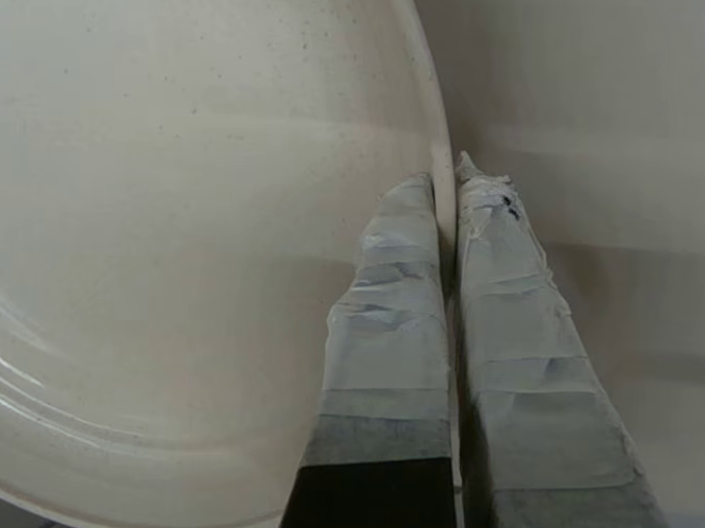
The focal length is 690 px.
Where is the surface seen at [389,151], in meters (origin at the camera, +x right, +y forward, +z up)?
(0.009, 0.156, 0.026)

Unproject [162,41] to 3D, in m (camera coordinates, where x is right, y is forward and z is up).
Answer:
(-0.047, 0.169, 0.055)

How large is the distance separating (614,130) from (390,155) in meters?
0.051

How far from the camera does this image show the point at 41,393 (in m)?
0.217

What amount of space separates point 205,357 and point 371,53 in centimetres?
10.3

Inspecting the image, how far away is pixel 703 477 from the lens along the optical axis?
0.190 meters

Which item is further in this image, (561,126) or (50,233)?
(50,233)

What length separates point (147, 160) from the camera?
0.610 ft

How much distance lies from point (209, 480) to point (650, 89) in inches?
6.24

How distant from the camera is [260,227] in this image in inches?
7.23

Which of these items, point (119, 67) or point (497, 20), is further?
point (119, 67)

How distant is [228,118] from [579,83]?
0.280ft

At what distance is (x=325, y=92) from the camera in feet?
0.517

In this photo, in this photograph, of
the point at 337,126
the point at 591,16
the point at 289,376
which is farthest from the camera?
the point at 289,376

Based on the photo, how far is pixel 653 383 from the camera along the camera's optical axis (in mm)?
178

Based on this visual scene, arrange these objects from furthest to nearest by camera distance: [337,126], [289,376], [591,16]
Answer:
1. [289,376]
2. [337,126]
3. [591,16]

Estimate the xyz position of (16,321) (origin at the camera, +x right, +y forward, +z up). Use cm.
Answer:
(-10.3, 21.6, -1.7)

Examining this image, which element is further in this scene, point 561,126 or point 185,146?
point 185,146

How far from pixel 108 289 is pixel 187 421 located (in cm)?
4.6

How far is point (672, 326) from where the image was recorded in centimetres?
16.9

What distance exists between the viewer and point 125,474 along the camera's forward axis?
21.0 centimetres

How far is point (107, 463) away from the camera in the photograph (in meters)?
0.212

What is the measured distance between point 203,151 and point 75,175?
42mm
